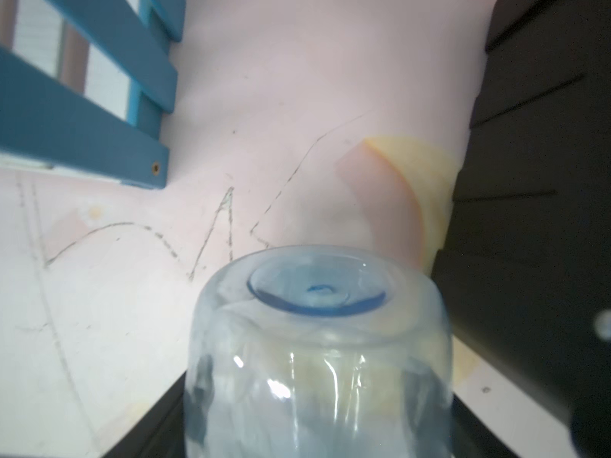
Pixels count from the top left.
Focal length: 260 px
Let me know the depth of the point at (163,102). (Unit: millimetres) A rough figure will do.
The camera is 123 millimetres from the point at (163,102).

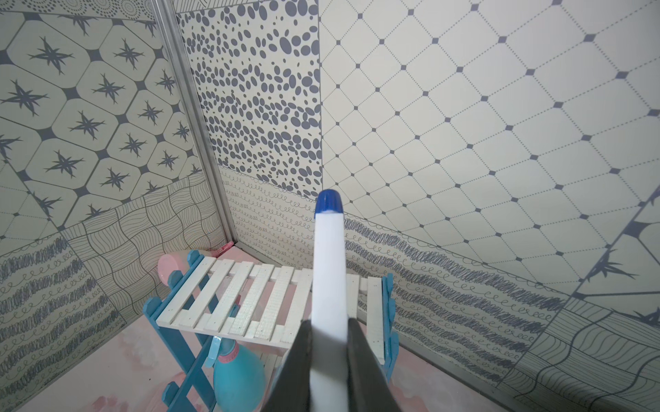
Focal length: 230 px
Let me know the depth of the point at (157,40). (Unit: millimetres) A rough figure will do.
The camera is 516 millimetres from the point at (157,40).

